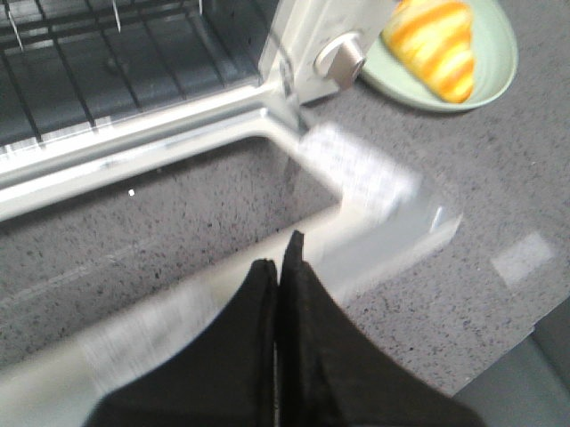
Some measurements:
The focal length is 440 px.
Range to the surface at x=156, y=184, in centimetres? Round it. About 30 cm.
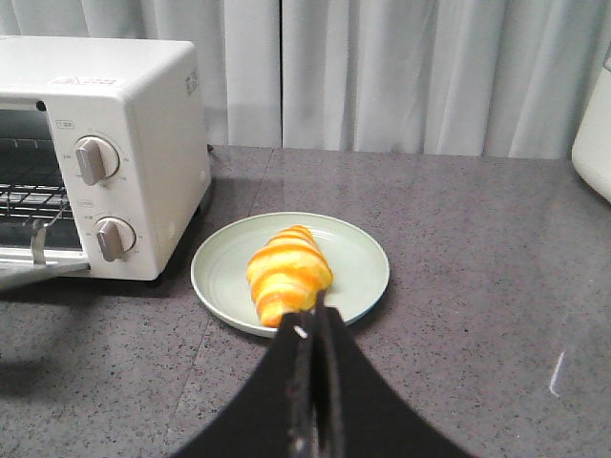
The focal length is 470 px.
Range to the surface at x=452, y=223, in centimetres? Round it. About 59 cm.
